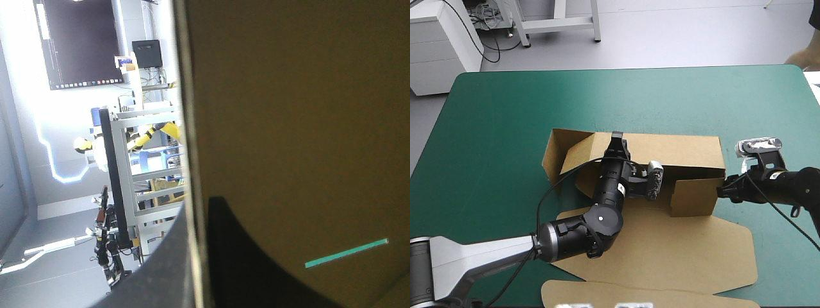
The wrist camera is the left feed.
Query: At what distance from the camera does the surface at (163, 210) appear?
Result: 8 feet
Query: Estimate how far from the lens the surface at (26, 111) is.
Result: 19 feet
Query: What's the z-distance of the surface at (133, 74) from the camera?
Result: 18 feet
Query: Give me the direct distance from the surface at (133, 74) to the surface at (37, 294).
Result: 12 feet
